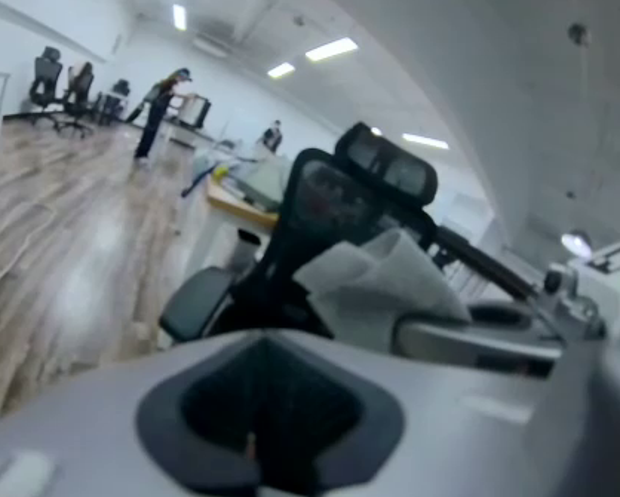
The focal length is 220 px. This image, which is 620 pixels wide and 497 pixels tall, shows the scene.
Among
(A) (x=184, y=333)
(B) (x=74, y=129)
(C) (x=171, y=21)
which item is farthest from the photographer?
(C) (x=171, y=21)

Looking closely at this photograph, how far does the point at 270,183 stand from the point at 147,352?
0.878m

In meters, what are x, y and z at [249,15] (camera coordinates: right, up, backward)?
(-0.893, 4.398, -2.798)

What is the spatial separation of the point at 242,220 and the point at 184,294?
31.8cm

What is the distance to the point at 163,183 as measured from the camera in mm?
2298

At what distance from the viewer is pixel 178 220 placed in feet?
5.920

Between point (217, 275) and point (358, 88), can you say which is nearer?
point (217, 275)

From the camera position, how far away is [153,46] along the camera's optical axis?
10.550 ft

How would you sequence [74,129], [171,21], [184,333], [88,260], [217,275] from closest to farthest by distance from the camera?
[184,333] → [217,275] → [88,260] → [74,129] → [171,21]

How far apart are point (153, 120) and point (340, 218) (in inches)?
123.11

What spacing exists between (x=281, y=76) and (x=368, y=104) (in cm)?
246.4

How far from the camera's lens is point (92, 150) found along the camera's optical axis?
189.3cm

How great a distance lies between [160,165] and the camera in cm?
280.8

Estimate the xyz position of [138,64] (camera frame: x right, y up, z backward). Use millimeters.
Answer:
(-3967, 4489, -3278)

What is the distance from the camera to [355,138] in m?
0.634

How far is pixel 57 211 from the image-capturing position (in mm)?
896

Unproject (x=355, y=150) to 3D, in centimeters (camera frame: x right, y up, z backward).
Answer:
(14.6, 29.3, -64.8)

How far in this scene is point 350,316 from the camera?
0.160m

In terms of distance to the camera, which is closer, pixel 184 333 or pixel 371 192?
pixel 184 333

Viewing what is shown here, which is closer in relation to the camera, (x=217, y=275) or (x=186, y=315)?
(x=186, y=315)

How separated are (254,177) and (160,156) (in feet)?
12.049

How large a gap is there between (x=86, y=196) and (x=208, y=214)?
1665mm

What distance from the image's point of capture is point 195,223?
193.5 centimetres
